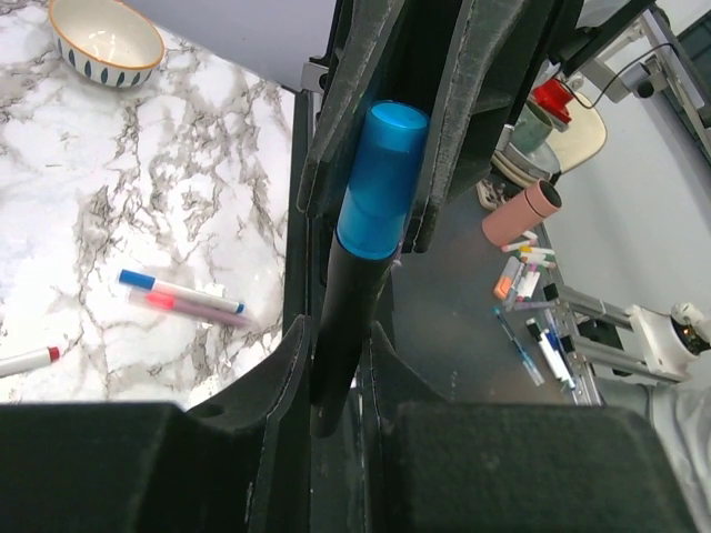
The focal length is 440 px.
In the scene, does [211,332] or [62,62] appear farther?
[62,62]

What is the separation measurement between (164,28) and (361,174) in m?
0.68

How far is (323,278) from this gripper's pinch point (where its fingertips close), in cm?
40.0

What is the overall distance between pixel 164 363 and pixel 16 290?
135 mm

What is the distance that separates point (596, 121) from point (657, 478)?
202.5cm

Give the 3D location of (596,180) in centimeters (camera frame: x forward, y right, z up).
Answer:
(242.0, 133.1, 51.2)

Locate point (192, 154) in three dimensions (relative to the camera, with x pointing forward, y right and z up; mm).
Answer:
(533, -204, 144)

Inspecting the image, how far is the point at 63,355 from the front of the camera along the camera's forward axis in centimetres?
36.0

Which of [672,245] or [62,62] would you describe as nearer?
[62,62]

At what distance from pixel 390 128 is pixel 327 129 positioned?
0.01 metres

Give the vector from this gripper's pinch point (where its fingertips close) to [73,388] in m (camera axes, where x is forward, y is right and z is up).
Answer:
(0.204, -0.227, -0.077)

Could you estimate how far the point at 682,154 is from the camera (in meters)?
2.11

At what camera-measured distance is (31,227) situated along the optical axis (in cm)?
39.2

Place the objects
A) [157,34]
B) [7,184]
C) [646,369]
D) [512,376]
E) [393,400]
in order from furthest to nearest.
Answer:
[646,369] > [512,376] > [157,34] > [7,184] > [393,400]

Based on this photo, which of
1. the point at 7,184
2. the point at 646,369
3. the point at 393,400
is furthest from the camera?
the point at 646,369

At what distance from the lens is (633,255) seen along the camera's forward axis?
7.134ft

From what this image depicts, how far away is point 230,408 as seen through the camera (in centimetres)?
7.3

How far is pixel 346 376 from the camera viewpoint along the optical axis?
0.13 meters

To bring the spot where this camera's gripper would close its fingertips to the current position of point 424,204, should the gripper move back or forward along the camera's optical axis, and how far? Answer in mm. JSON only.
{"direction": "back", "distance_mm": 62}

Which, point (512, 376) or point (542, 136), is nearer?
point (512, 376)

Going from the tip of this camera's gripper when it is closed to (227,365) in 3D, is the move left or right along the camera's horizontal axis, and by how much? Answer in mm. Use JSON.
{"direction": "left", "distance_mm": 125}

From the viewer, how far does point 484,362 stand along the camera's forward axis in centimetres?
65.4

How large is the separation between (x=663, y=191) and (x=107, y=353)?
8.254 ft

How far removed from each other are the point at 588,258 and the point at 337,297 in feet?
8.45

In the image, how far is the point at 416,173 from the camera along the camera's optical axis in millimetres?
91

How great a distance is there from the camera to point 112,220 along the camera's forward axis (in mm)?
438

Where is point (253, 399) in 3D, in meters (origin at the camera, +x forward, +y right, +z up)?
(0.079, -0.019, -0.023)
